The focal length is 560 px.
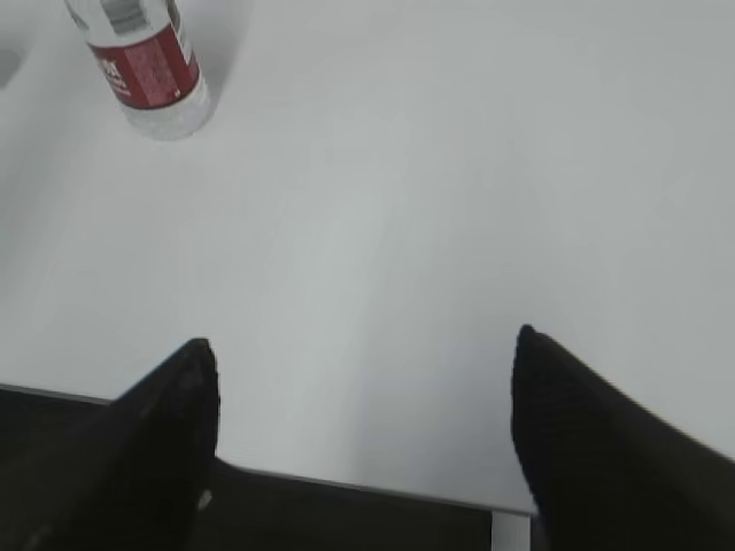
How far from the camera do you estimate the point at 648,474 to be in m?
0.071

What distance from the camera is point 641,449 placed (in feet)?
0.252

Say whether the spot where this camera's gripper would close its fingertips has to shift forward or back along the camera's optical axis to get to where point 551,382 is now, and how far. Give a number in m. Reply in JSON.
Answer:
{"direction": "back", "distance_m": 0.023}

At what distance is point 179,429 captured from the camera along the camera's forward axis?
98 mm

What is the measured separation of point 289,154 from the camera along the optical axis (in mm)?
421

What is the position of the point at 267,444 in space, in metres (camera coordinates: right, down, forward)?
(-0.058, 0.107, 0.319)

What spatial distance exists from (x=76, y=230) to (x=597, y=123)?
38.6 centimetres

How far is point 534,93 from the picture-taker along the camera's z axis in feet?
1.467

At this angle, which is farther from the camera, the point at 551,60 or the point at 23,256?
the point at 551,60

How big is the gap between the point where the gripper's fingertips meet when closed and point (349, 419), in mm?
216

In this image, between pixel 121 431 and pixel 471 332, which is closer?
pixel 121 431

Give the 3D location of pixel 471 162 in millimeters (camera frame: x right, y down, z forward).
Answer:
(75, -68, 415)

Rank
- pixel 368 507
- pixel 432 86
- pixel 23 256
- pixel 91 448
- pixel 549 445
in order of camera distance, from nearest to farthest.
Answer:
pixel 91 448
pixel 549 445
pixel 368 507
pixel 23 256
pixel 432 86

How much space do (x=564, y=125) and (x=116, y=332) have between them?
348 mm

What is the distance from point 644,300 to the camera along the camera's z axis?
0.358 meters

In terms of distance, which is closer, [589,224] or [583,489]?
[583,489]

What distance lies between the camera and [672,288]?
0.362 meters

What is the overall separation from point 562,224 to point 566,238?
1.1cm

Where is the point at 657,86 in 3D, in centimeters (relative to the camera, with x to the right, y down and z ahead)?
(22.7, -13.3, 44.8)

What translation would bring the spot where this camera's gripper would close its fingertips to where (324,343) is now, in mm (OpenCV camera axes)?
(-27, 30, 227)

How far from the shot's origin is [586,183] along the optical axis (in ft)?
1.324

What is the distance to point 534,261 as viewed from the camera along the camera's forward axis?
374 mm

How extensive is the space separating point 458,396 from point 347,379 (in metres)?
0.066

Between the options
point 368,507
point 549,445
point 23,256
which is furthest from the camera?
point 23,256

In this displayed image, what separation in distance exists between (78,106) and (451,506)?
0.400 metres

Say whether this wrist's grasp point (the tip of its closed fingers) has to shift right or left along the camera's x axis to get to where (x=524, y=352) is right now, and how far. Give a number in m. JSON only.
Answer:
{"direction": "right", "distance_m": 0.032}

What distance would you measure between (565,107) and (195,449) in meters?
0.410
